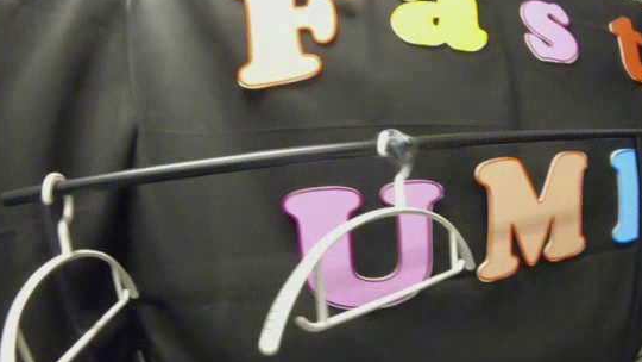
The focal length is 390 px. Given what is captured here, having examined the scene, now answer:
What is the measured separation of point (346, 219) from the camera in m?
0.725

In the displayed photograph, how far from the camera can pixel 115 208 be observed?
60.0 cm

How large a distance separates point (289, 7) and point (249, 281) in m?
0.641

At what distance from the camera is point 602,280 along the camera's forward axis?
72.9cm

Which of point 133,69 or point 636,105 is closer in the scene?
point 133,69

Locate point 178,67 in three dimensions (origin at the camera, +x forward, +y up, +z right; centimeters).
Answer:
(71.7, 26.8, -29.6)

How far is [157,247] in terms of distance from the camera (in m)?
0.654

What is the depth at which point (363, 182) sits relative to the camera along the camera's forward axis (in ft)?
2.401

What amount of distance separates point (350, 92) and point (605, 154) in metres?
0.654

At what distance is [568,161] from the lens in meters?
0.744

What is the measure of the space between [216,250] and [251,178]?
0.169 meters

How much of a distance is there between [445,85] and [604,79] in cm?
50.0

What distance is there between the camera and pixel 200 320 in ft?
2.133

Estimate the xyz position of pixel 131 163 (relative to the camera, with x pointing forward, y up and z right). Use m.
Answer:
(0.642, 0.042, -0.351)

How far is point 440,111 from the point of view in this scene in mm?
744

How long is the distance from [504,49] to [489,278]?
597mm

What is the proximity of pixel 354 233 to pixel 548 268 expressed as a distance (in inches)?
18.16

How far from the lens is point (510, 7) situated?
2.570 ft

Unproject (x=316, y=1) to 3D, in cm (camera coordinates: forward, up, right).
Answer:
(74.4, 44.2, -1.9)
